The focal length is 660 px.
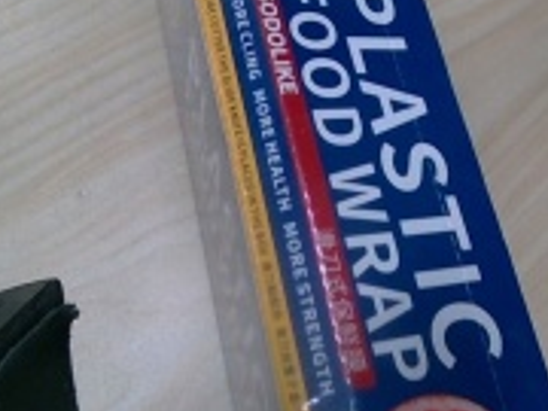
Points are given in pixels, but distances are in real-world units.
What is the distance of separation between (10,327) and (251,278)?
2.00 inches

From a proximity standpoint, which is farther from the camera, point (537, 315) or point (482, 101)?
point (482, 101)

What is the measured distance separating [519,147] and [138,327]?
125mm

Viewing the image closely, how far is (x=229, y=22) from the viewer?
5.45 inches

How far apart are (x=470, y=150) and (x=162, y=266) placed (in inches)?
3.19

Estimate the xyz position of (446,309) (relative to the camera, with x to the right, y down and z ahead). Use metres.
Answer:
(0.031, 0.019, 0.119)

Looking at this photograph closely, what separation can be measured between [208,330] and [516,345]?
0.076m

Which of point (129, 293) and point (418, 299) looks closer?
point (418, 299)

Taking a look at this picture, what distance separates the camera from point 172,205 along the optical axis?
0.177 meters

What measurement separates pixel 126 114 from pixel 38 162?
27mm

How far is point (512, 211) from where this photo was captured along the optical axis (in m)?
0.193

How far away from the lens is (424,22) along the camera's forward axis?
0.486ft

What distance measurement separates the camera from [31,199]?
17.2 centimetres

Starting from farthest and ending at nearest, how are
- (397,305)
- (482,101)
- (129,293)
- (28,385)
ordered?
1. (482,101)
2. (129,293)
3. (397,305)
4. (28,385)

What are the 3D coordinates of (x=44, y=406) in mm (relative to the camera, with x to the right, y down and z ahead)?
(-31, 27, 86)

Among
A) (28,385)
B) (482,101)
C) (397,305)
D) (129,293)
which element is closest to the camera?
(28,385)

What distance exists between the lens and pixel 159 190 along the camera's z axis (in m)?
0.178

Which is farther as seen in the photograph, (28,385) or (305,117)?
(305,117)

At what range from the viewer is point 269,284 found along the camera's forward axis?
0.385 ft

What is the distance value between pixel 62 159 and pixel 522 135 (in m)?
0.136

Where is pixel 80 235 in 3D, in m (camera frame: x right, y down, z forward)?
(-0.049, 0.008, 0.170)

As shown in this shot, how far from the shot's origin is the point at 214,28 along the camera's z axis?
13.9 centimetres

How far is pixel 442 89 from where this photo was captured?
142mm
